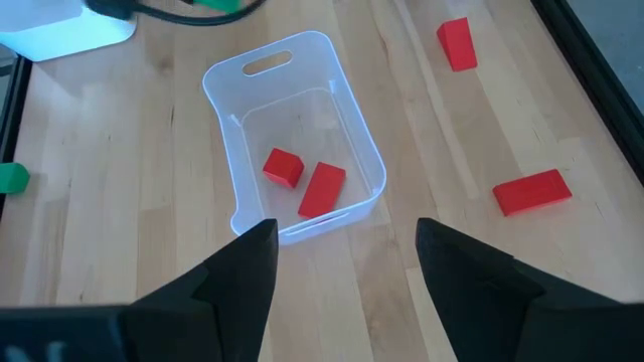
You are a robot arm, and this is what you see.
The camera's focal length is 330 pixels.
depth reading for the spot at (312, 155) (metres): 0.38
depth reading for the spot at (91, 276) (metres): 0.36
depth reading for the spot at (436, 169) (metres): 0.35
